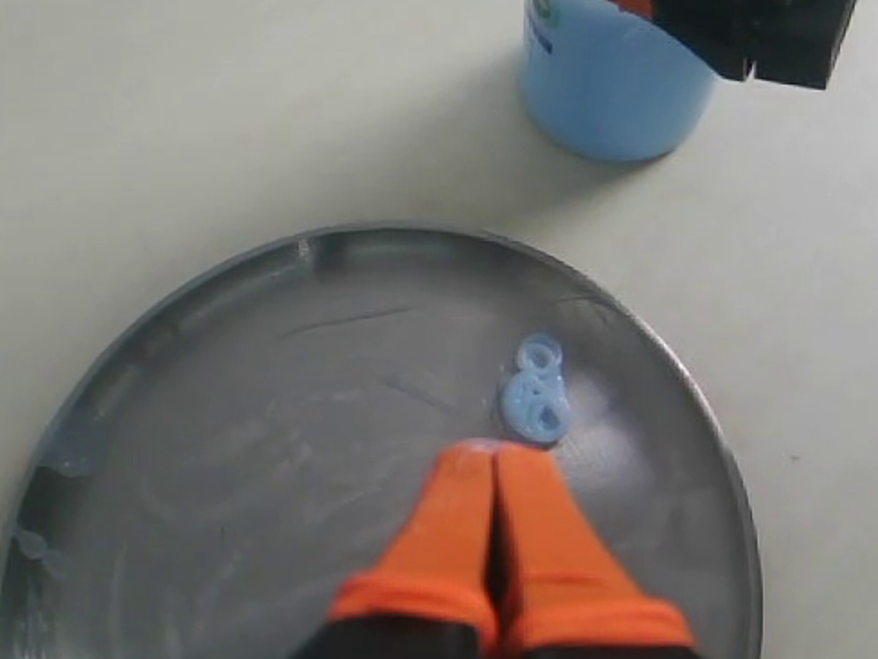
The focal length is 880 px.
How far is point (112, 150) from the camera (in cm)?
39.1
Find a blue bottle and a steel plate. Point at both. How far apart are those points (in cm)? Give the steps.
Blue bottle: pixel (612, 87), depth ≈ 34.0 cm
Steel plate: pixel (240, 452), depth ≈ 33.3 cm
Gap in the image plane ≈ 19.7 cm
Depth gap = 34.0 - 33.3 = 0.7 cm
Distance = sqrt(gap in the image plane^2 + depth gap^2) = sqrt(19.7^2 + 0.7^2) = 19.7 cm
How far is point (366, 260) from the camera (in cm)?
35.8
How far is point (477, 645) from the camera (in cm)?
7.6
